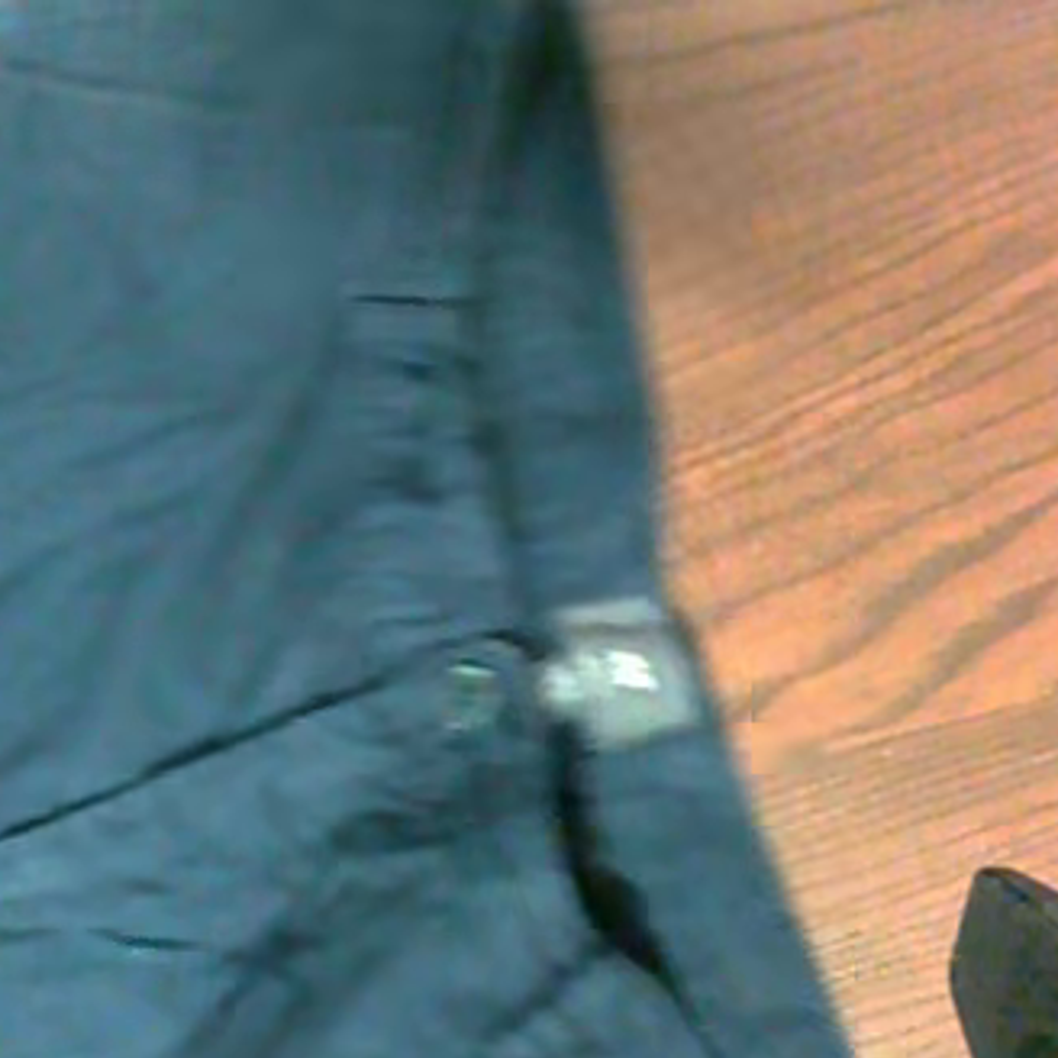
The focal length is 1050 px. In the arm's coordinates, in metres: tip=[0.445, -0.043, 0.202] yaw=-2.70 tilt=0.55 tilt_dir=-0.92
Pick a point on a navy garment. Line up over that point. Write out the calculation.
Navy garment: pixel (37, 469)
Spot straight below the gripper: (528, 774)
Error right in the picture: about -0.153 m
Error up in the picture: about 0.091 m
Picture right, in the arm's axes = (cos(yaw), sin(yaw)) = (cos(-2.70), sin(-2.70)) = (-0.904, -0.427)
Picture up, in the arm's axes = (-sin(yaw), cos(yaw)) = (0.427, -0.904)
Move = error right * picture right + error up * picture up = -0.153 * (-0.904, -0.427) + 0.091 * (0.427, -0.904) = (0.177, -0.017) m
Goal = tip + move = (0.445, -0.043) + (0.177, -0.017) = (0.622, -0.060) m
Distance to move = sqrt(0.177^2 + (-0.017)^2) = 0.178 m
Already lined up (within 0.02 m)? 0.178 >= 0.02, so no
